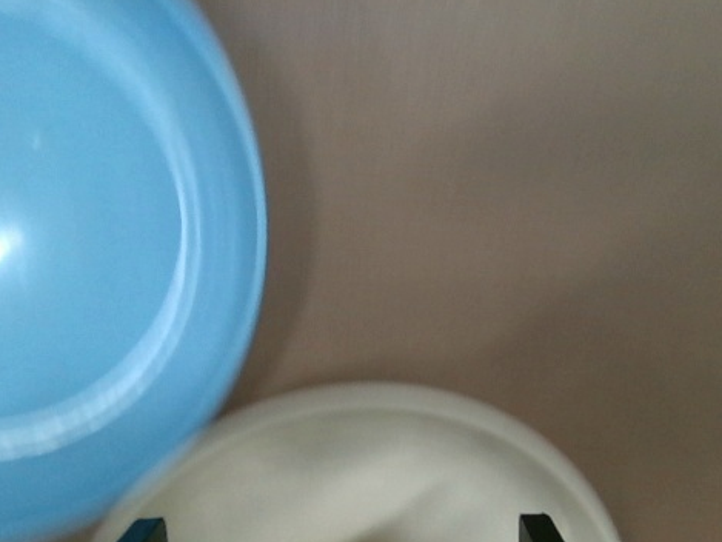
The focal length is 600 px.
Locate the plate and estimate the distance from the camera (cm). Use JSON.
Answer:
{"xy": [396, 451], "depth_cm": 20.5}

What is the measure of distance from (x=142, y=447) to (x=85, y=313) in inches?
1.91

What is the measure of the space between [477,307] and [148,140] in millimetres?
120

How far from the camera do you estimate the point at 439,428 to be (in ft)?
0.682

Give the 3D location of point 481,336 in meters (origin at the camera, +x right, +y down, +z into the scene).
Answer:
(0.042, 0.023, 0.205)

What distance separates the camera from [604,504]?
0.215 m

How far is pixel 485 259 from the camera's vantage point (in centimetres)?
20.3

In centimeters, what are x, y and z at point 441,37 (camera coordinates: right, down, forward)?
(2.6, -7.4, 19.4)

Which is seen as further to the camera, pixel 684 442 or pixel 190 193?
pixel 684 442

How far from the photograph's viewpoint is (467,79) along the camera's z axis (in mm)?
196

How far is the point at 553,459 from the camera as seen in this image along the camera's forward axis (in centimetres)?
21.1

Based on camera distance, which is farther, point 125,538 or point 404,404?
point 404,404

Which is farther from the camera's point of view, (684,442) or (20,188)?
(684,442)

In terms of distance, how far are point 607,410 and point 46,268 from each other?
199mm

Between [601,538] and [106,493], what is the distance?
0.174 meters

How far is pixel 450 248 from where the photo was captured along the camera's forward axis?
0.202 metres

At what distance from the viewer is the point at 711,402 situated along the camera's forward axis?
0.701 ft

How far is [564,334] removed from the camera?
0.207 meters
